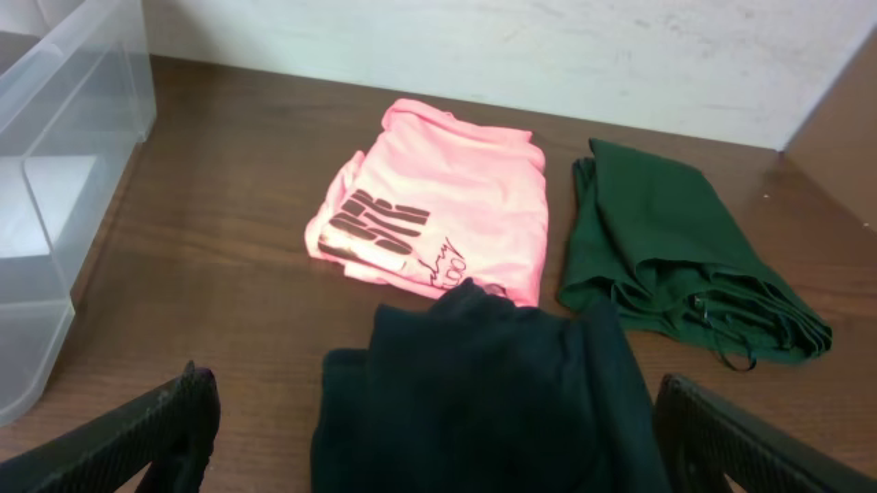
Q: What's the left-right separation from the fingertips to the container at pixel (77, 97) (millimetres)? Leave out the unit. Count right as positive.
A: -218
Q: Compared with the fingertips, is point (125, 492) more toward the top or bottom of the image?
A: bottom
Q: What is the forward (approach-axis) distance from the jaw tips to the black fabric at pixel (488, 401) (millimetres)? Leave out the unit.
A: 113
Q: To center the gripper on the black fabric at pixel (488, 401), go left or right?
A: right
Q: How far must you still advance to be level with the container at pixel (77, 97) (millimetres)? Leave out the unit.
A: 207
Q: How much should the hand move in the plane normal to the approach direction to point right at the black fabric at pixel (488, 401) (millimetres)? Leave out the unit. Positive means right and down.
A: (29, 107)
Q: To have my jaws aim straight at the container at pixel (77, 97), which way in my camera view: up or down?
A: up
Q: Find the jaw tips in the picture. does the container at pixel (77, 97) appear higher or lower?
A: higher
